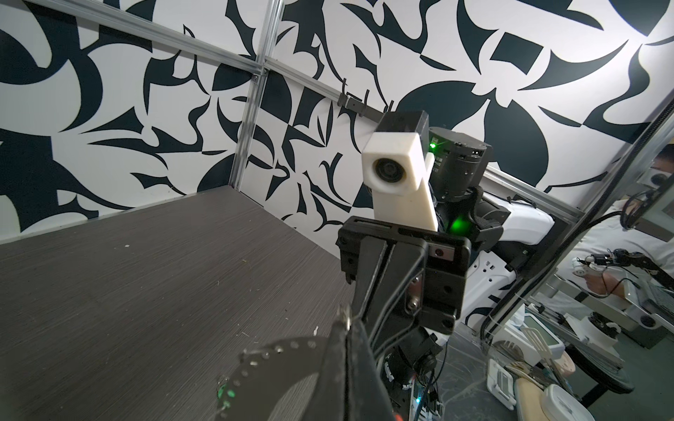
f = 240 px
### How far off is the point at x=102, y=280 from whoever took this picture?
Approx. 44.7 cm

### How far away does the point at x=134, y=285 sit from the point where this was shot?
Approx. 46.3 cm

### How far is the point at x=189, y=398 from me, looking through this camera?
Approx. 35.8 cm

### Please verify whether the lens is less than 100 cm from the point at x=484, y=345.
Yes

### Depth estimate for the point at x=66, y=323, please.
Approx. 37.3 cm

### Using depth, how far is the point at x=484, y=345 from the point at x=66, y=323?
Approx. 95.8 cm

